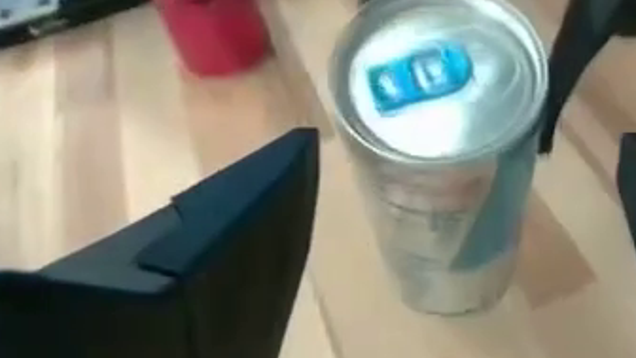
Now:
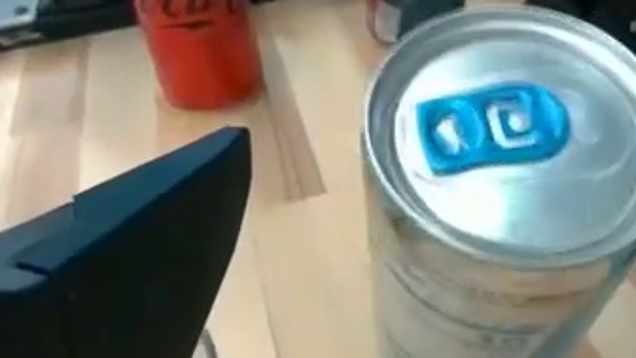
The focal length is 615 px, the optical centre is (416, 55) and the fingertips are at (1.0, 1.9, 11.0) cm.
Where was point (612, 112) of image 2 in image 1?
[503, 53]
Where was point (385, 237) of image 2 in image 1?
[360, 167]
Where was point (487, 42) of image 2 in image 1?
[411, 14]
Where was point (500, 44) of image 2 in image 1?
[421, 15]
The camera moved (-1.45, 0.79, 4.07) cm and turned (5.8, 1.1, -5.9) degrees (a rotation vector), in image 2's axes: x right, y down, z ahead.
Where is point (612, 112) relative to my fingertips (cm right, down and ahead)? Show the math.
Same point in image 1: (503, 53)
Lens distortion: small
With the camera's turn undone = (503, 53) rotated by (-5.8, -1.1, 5.9) degrees = (488, 124)
Parallax in x = 488 - 612 = -124 px
Pixels from centre = 488 - 416 = 72 px
Depth = (focal length · move right - pixels from centre · move ahead) / parallax = (615 · (-1.45) - 72 · 4.07) / (-124) = (-891.75 - 293.04) / (-124) = -1184.79 / (-124) = 9.6 cm
Right of the camera = (x - centre x) · depth / focal length = (612 - 416) · 9.6 / 615 = 3.1 cm
Down from the camera = (y - centre y) · depth / focal length = (112 - 55) · 9.6 / 615 = 0.9 cm
Offset = (right, down, depth) - fingertips = (3.1, 0.9, 9.6) - (1.0, 1.9, 11.0) = (2.1, -1.0, -1.4) cm
Between the fingers? maybe
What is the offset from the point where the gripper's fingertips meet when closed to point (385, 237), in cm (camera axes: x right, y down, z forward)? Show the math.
Same point in image 1: (360, 167)
Lens distortion: small
With the camera's turn undone = (360, 167) rotated by (-5.8, -1.1, 5.9) degrees = (332, 226)
Parallax in x = 332 - 385 = -53 px
Pixels from centre = 332 - 416 = -84 px
Depth = (focal length · move right - pixels from centre · move ahead) / parallax = (615 · (-1.45) - (-84) · 4.07) / (-53) = (-891.75 - (-341.88)) / (-53) = -549.87 / (-53) = 10.4 cm
Right of the camera = (x - centre x) · depth / focal length = (385 - 416) · 10.4 / 615 = -0.5 cm
Down from the camera = (y - centre y) · depth / focal length = (237 - 55) · 10.4 / 615 = 3.1 cm
Offset = (right, down, depth) - fingertips = (-0.5, 3.1, 10.4) - (1.0, 1.9, 11.0) = (-1.5, 1.2, -0.6) cm
Between the fingers? yes
